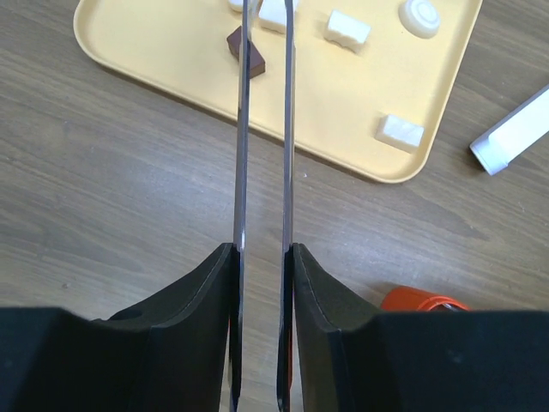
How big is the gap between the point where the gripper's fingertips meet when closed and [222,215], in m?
0.131

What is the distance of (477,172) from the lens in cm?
30.0

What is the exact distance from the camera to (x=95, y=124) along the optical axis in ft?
0.883

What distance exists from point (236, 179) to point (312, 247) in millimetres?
84

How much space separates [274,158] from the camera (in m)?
0.282

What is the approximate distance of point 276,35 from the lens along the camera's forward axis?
0.945ft

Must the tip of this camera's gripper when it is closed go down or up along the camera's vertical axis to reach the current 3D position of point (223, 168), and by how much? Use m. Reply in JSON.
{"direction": "up", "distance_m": 0.053}

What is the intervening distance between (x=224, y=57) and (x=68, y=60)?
4.98 inches

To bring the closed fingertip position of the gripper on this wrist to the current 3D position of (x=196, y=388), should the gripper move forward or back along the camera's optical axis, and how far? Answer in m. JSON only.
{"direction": "back", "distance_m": 0.068}

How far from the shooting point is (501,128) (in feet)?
0.927

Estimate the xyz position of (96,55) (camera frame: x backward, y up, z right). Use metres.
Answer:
(-0.268, 0.125, -0.145)

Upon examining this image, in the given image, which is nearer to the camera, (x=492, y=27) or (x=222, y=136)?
(x=222, y=136)

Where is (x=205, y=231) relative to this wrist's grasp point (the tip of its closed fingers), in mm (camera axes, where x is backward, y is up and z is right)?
(-123, 2, -51)

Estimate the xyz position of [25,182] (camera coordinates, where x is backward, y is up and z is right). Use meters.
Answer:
(-0.260, 0.022, -0.197)

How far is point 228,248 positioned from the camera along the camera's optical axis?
0.137 m

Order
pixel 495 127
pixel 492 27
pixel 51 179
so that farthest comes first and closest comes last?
pixel 492 27, pixel 495 127, pixel 51 179

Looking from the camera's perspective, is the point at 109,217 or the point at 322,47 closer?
the point at 109,217

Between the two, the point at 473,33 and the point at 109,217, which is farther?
the point at 473,33

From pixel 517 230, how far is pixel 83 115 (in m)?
0.386

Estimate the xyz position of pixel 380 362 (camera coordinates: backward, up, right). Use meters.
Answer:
(-0.037, -0.017, 0.011)

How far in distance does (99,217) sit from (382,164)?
0.236 metres

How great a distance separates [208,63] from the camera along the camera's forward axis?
28.0 centimetres

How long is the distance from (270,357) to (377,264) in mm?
117

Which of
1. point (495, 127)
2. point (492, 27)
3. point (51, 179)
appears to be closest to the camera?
point (51, 179)

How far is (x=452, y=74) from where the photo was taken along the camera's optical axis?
29.3 cm

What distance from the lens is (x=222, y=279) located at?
115mm

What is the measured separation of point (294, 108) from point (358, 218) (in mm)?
107
